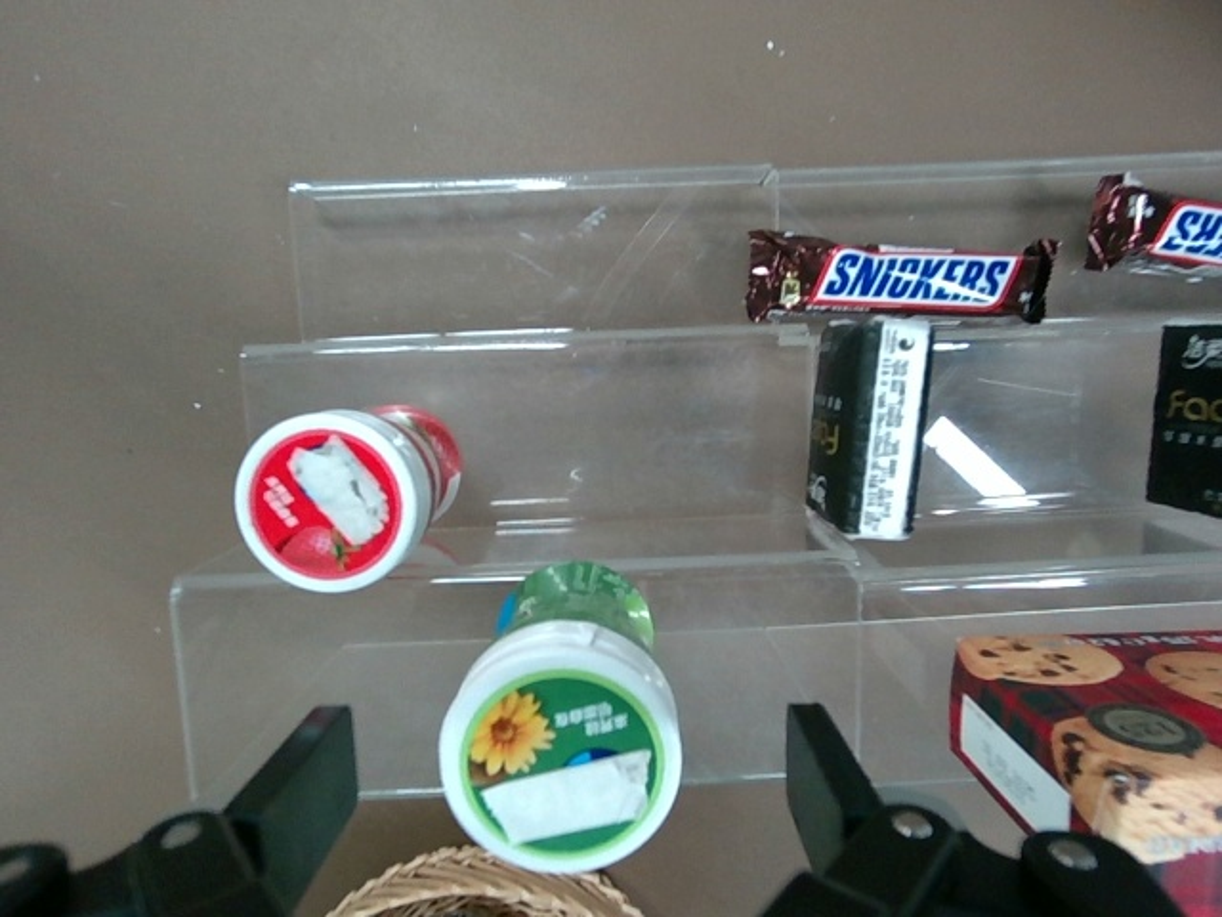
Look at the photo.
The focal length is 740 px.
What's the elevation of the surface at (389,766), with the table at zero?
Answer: It's 14.9 centimetres up.
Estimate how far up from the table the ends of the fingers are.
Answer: I'd estimate 24.3 centimetres.
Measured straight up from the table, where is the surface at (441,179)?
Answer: Its height is 0.0 centimetres.
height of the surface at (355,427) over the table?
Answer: It's 17.3 centimetres up.
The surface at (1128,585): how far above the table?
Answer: It's 14.6 centimetres up.
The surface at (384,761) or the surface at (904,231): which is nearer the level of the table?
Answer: It's the surface at (904,231).
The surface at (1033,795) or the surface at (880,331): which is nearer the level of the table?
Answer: The surface at (880,331) is lower.
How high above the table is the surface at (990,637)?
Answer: Its height is 15.3 centimetres.
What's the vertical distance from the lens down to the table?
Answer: The camera is at 39.1 centimetres.
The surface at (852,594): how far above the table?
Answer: Its height is 14.7 centimetres.
